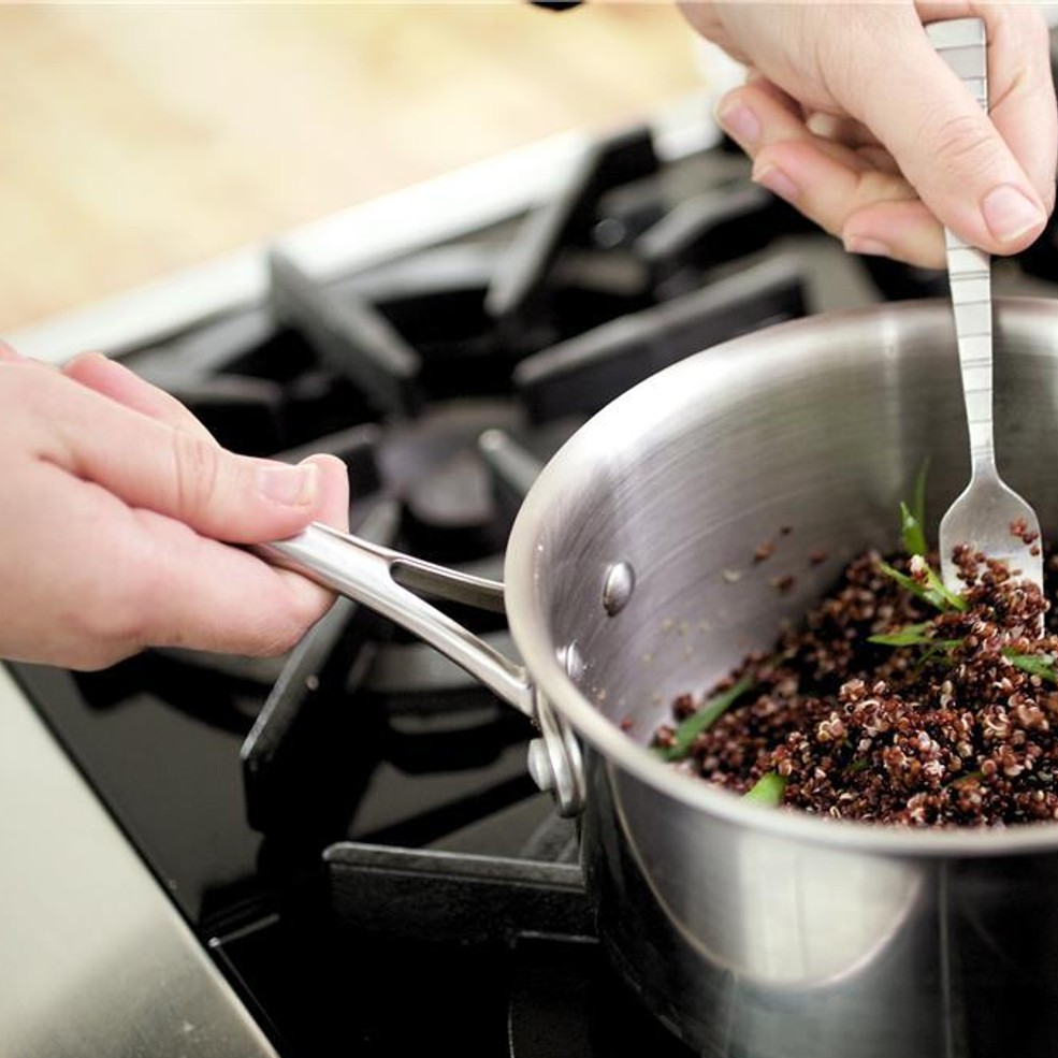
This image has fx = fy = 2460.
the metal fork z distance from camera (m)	0.61
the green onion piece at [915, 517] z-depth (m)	0.65
